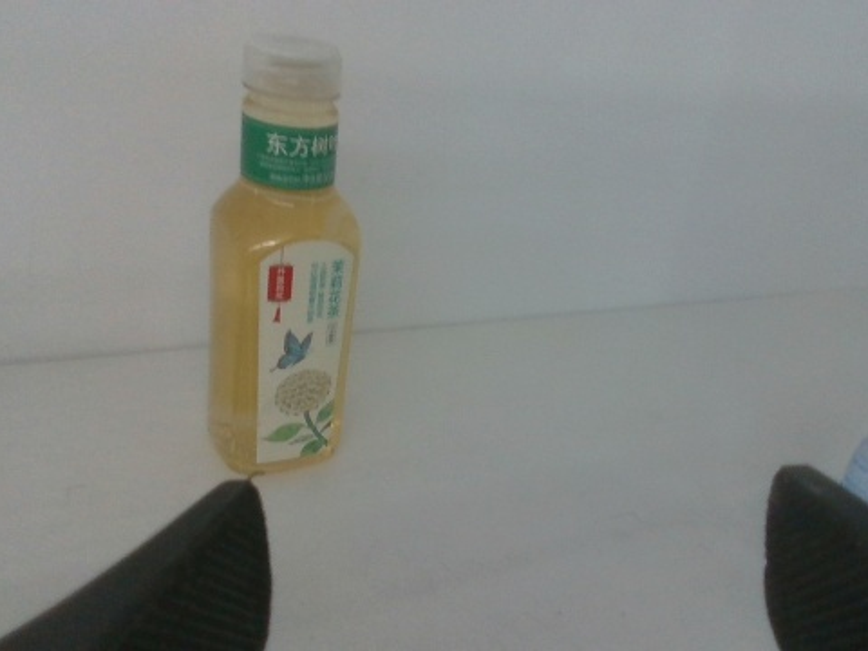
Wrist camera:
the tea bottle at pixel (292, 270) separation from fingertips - 26.5 centimeters
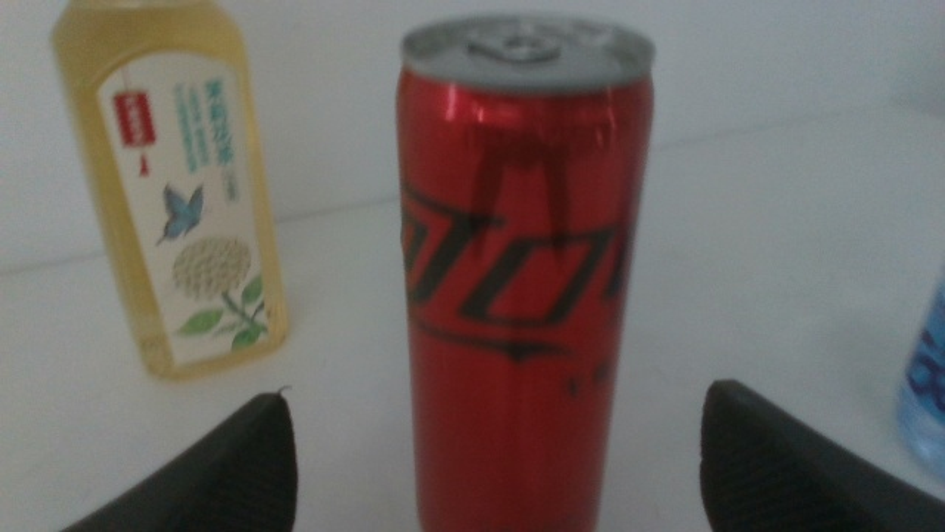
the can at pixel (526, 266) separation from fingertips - 4.3 centimeters
